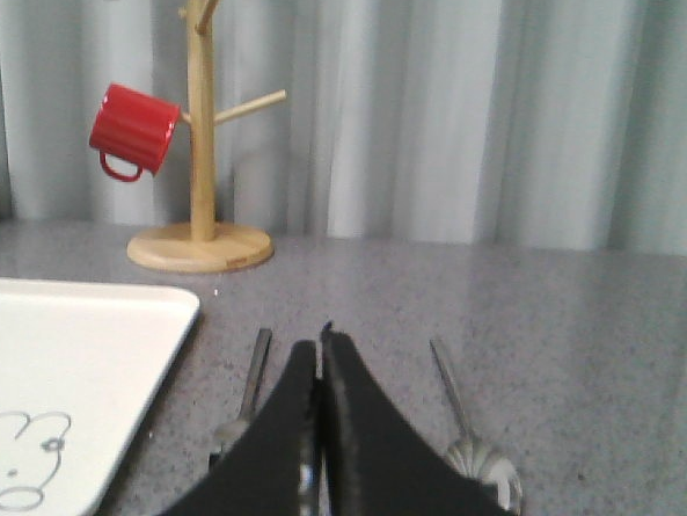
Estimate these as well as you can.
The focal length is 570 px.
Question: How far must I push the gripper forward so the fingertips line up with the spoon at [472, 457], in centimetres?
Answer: About 13.8 centimetres

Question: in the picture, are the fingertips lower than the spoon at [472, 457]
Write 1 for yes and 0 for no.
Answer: 0

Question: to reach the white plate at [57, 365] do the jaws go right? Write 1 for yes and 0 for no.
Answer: 0

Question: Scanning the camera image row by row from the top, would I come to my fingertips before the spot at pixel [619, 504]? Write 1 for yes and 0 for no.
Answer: 1

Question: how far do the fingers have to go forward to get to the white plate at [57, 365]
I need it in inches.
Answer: About 8.2 inches

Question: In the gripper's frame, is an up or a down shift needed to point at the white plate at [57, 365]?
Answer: Down

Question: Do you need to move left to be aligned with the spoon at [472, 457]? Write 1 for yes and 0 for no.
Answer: 0

